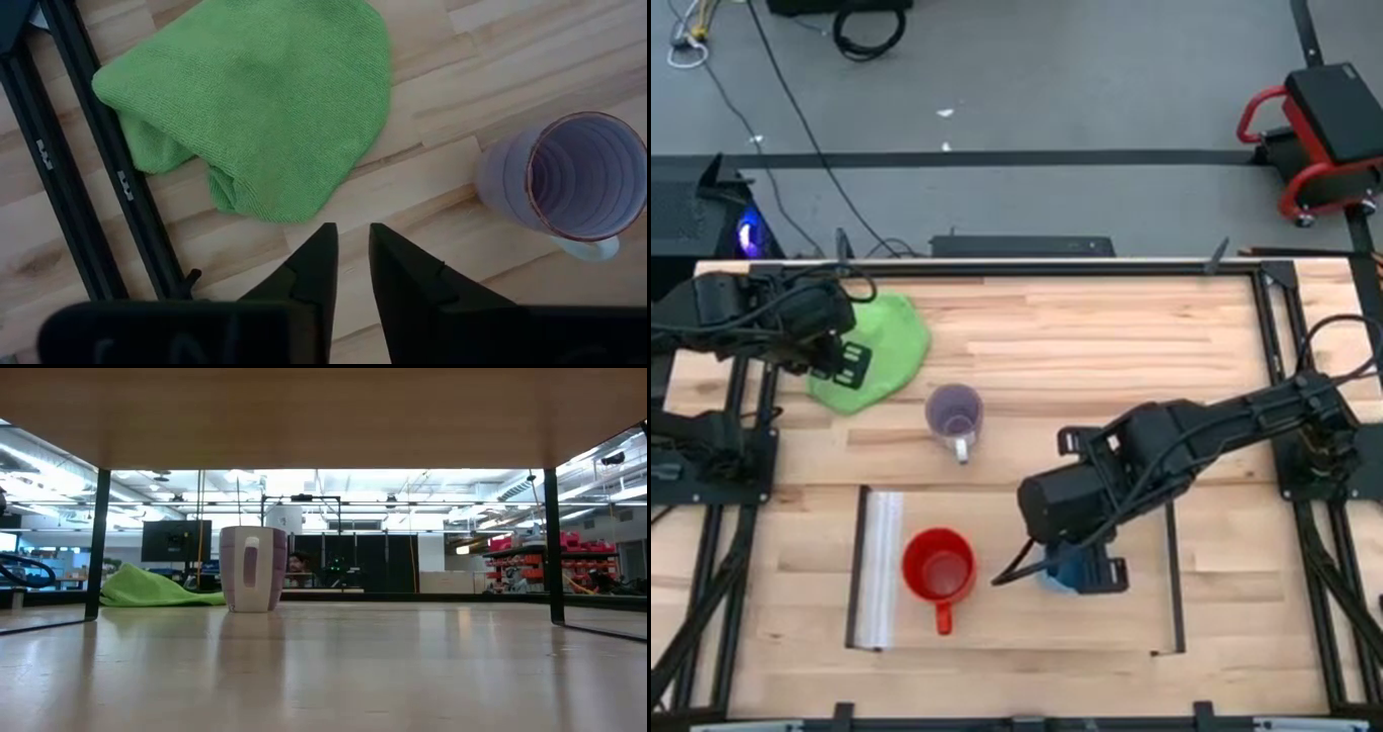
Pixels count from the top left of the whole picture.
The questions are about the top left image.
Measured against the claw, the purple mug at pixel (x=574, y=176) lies right.
